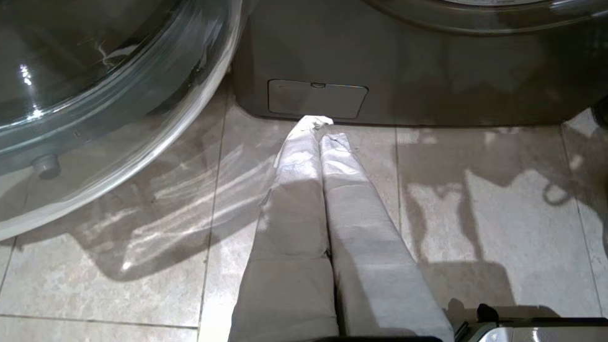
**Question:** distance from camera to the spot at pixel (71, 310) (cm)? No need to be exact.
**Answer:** 65 centimetres, roughly.

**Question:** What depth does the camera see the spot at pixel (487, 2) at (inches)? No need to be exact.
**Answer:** Looks like 21 inches.

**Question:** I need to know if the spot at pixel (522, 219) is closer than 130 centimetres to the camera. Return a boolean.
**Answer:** true

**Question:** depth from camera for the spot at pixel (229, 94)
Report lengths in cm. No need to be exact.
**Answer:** The camera is 82 centimetres from the spot at pixel (229, 94).

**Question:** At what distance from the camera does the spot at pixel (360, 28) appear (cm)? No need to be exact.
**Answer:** Somewhere near 54 centimetres.

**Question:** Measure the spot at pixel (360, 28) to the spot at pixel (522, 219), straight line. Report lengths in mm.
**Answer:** Straight line: 482 millimetres.

